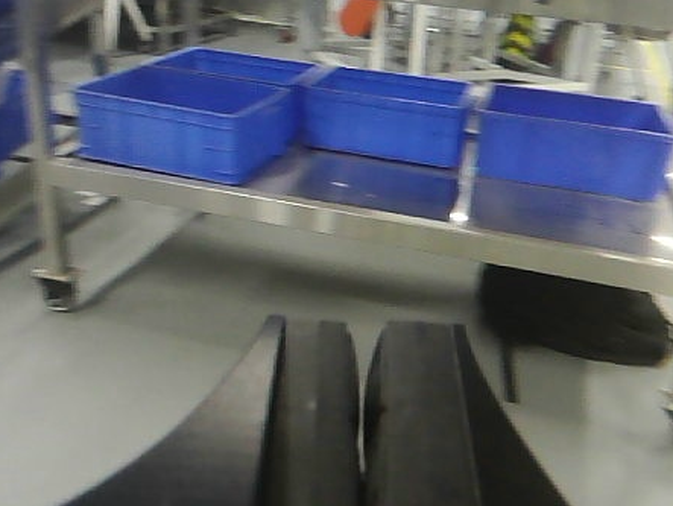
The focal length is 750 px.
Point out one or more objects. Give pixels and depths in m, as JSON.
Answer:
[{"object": "wheeled steel rack", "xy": [330, 224], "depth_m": 1.546}]

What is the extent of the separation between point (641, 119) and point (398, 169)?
65.6 centimetres

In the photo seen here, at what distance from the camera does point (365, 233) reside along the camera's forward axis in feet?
5.023

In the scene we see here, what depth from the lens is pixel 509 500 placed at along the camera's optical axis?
0.078 meters

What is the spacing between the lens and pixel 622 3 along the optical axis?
126.1cm

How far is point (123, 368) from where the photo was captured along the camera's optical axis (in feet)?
5.409

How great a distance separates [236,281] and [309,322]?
1928 millimetres

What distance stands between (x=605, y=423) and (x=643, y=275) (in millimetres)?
358

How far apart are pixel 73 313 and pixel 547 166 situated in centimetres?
118.5

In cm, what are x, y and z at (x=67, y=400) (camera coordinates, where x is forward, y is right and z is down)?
(153.9, -53.6, 29.3)

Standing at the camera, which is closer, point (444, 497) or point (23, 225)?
point (444, 497)

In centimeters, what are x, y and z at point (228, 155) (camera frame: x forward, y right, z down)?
(160.9, -23.0, -20.9)

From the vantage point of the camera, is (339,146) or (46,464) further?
(339,146)

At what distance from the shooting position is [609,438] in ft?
5.094

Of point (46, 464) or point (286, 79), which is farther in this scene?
point (286, 79)

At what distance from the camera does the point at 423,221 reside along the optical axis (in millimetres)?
1516

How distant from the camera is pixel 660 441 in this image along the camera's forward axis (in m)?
1.553

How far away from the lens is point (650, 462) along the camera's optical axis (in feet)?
4.911
